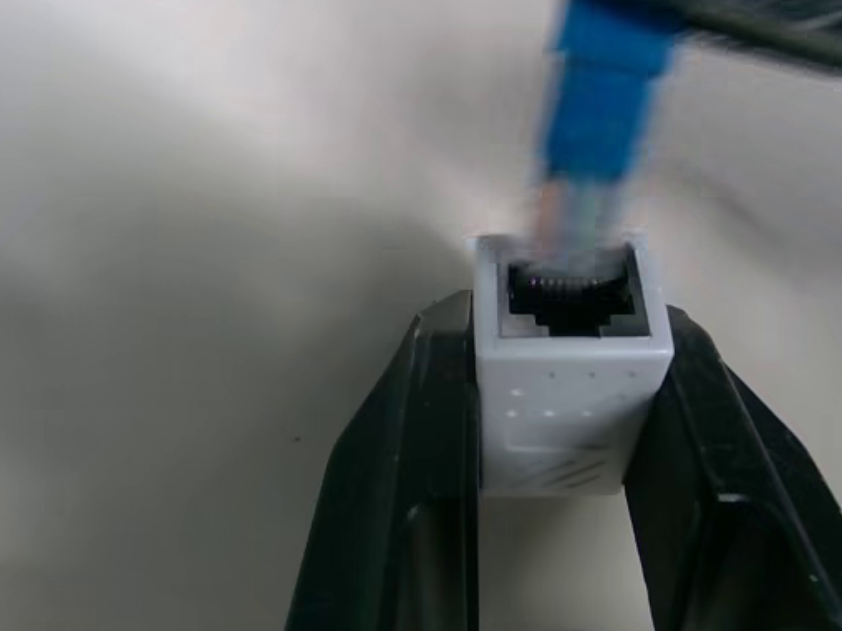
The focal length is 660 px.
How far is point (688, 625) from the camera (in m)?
0.07
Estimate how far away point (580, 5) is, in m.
0.06
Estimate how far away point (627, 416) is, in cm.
7.6
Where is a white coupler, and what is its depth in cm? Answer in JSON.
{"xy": [564, 375], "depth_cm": 7.1}
